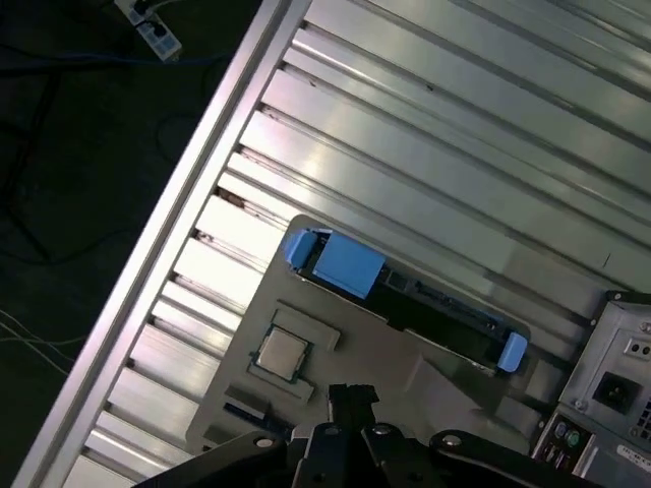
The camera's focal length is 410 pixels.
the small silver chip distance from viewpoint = 31.6 cm
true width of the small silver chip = 3.3 cm
